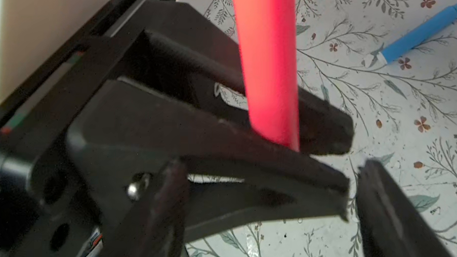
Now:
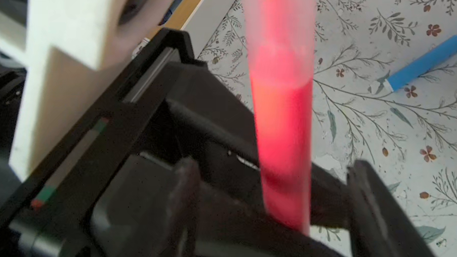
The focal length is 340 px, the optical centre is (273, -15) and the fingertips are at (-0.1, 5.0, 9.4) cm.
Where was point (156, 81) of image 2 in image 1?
[134, 16]
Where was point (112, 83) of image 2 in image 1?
[88, 20]
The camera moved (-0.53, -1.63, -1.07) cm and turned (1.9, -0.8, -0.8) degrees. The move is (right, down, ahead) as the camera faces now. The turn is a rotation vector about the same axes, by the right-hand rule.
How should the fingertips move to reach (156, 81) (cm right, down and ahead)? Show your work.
Match in image 1: (134, 16)
Lens distortion: small, but non-square pixels can throw off triangulation
Depth ≈ 13.3 cm
Right of the camera ≈ -4.6 cm
Down from the camera ≈ 3.5 cm
Offset = (right, down, depth) − fingertips = (-4.6, 3.5, 13.3) − (-0.1, 5.0, 9.4) = (-4.5, -1.5, 3.9) cm
If I closed now, would that point be between the fingertips? no
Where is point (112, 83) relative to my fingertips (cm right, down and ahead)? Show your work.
Match in image 1: (88, 20)
Lens distortion: small, but non-square pixels can throw off triangulation
Depth ≈ 13.4 cm
Right of the camera ≈ -6.4 cm
Down from the camera ≈ 3.6 cm
Offset = (right, down, depth) − fingertips = (-6.4, 3.6, 13.4) − (-0.1, 5.0, 9.4) = (-6.3, -1.4, 4.0) cm
If I closed now, would that point be between the fingertips? no
